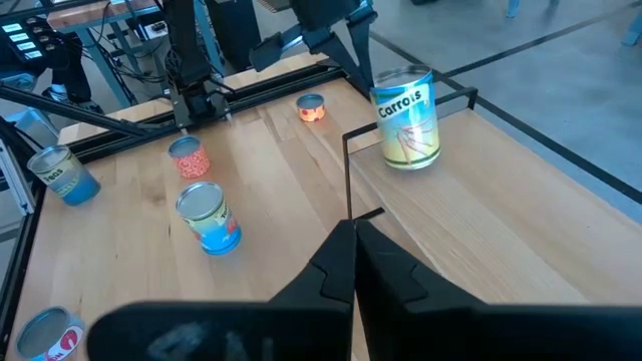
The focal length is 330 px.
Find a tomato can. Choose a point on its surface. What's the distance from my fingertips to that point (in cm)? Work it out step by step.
Where the fingertips would meet: at (351, 233), depth ≈ 10.9 cm
Tomato can: at (54, 164), depth ≈ 56.4 cm
Forward = object depth − fingertip depth = 56.4 − 10.9 = 45.5 cm
Right of the fingertips ≈ -47.4 cm
Down from the fingertips ≈ -4.2 cm
Distance = √(forward² + right² + down²) = √(45.5² + (-47.4)² + (-4.2)²) = 65.8 cm
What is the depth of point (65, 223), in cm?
59.6
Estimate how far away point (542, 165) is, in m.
0.37
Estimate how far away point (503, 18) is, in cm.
302.6
